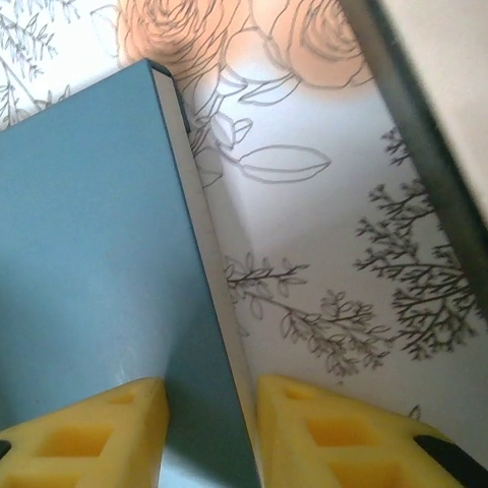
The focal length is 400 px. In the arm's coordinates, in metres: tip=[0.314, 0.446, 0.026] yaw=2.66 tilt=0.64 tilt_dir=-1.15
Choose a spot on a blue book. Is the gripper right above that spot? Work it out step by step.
Blue book: at (69, 241)
Spot straight below the gripper: (209, 394)
Gap right in the image ≈ -0.034 m
Gap up in the image ≈ 0.037 m
Image right, in the arm's axes = (cos(yaw), sin(yaw)) = (cos(2.66), sin(2.66)) = (-0.886, 0.463)
Image up, in the arm's axes = (-sin(yaw), cos(yaw)) = (-0.463, -0.886)
Move = gap right * image right + gap up * image up = -0.034 * (-0.886, 0.463) + 0.037 * (-0.463, -0.886) = (0.013, -0.049) m
New position = tip + move = (0.314, 0.446) + (0.013, -0.049) = (0.327, 0.397) m
Length of the move = sqrt(0.013^2 + (-0.049)^2) = 0.051 m
Lined up (within 0.02 m)? 0.051 >= 0.02, so no
